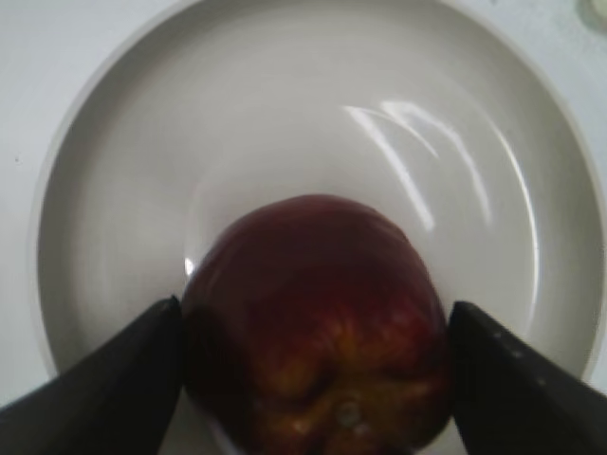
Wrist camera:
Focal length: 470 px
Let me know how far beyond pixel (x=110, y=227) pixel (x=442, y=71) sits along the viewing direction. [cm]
2.8
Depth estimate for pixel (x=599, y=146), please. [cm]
21.3
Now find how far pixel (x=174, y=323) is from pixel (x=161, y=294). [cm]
6.5
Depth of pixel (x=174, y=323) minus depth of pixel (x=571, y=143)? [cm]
-7.2
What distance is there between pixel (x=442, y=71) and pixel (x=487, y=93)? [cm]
2.0
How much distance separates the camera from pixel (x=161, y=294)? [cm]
17.1
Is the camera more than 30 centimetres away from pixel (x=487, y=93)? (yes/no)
no
